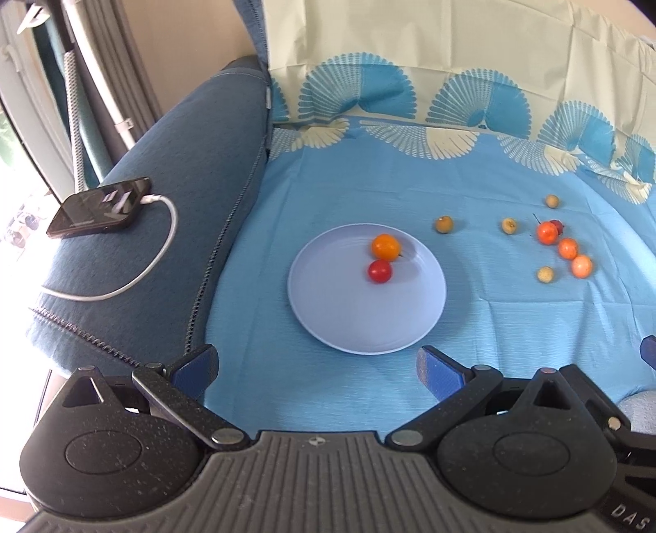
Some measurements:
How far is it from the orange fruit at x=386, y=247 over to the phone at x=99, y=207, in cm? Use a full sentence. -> The real-world distance between the orange fruit at x=386, y=247 and the phone at x=99, y=207 is approximately 36.0 cm.
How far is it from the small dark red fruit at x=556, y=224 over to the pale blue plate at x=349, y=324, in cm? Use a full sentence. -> The real-world distance between the small dark red fruit at x=556, y=224 and the pale blue plate at x=349, y=324 is approximately 39.3 cm.
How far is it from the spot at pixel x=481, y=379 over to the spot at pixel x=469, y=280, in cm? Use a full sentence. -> The real-world distance between the spot at pixel x=481, y=379 and the spot at pixel x=469, y=280 is approximately 33.2 cm.
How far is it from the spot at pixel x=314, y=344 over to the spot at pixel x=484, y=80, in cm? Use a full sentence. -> The real-world distance between the spot at pixel x=314, y=344 and the spot at pixel x=484, y=80 is approximately 63.0 cm.
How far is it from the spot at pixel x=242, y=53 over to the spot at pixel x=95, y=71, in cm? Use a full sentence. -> The real-world distance between the spot at pixel x=242, y=53 and the spot at pixel x=95, y=71 is approximately 41.3 cm.
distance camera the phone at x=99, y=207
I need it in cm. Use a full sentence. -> The camera depth at the phone at x=99, y=207 is 27.6 cm.
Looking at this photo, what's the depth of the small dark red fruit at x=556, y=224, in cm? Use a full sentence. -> Measured from the camera, the small dark red fruit at x=556, y=224 is 39.3 cm away.
